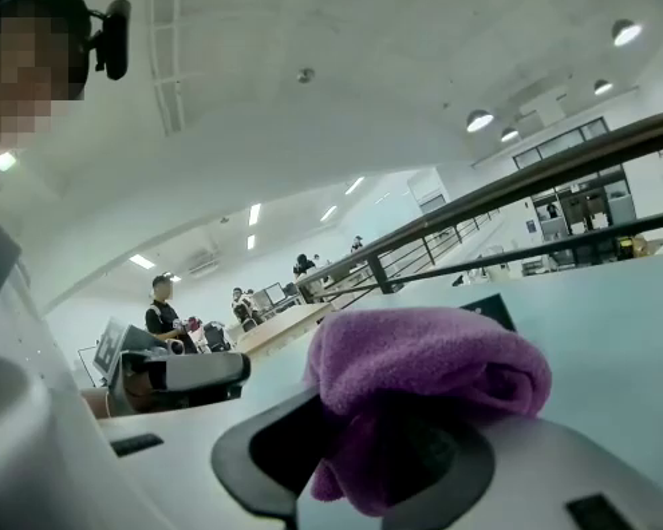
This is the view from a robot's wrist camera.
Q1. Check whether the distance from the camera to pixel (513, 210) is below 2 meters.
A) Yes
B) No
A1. B

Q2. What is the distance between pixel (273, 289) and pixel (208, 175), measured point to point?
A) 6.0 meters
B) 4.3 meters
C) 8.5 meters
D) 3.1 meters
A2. D

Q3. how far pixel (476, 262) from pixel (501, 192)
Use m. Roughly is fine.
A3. 0.3 meters.

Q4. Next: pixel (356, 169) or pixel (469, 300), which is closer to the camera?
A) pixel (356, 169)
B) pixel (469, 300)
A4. B

